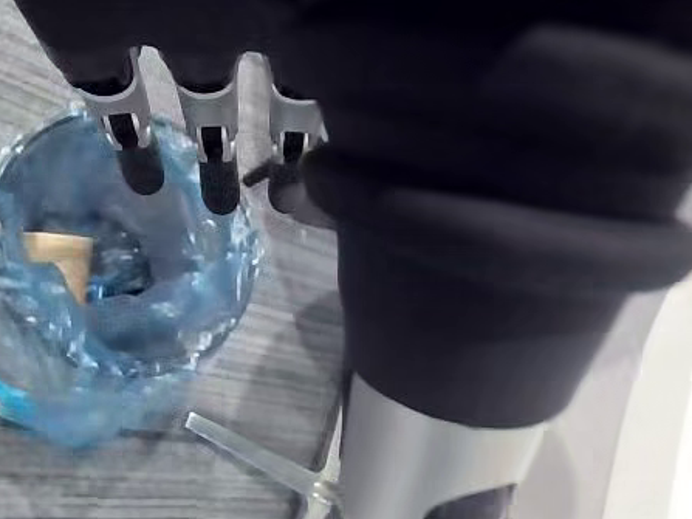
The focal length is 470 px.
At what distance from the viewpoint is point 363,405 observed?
7.3cm

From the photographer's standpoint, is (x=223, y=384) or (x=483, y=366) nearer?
(x=483, y=366)

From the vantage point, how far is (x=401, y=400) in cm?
6.8

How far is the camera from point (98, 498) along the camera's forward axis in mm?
545

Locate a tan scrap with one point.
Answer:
(59,259)

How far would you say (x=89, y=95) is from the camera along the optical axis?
0.396 ft

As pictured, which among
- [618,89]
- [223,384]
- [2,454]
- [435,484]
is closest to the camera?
[618,89]

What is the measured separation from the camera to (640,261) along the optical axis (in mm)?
57

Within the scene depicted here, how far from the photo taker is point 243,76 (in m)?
0.727

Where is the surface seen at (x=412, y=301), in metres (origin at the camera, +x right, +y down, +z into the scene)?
(0.009, 0.006, 0.062)

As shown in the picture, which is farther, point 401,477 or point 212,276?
point 212,276

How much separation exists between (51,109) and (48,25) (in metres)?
0.592

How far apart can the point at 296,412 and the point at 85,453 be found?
0.991 feet

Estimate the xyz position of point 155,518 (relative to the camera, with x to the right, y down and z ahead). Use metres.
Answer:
(-0.249, 0.337, 0.583)

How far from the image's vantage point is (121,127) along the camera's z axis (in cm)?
14.5

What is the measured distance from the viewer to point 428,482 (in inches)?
2.94

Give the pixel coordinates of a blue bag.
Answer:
(34, 352)

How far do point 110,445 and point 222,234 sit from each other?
0.331 metres
